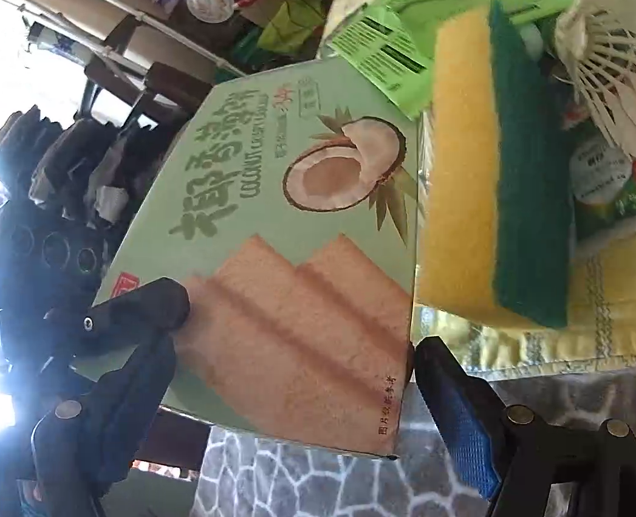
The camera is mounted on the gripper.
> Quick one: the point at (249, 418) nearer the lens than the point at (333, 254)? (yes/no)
yes
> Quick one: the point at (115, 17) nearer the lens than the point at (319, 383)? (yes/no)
no
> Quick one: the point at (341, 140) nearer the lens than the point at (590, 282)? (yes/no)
no
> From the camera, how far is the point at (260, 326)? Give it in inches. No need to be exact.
about 5 inches
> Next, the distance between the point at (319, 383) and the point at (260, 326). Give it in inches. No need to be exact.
about 1 inch
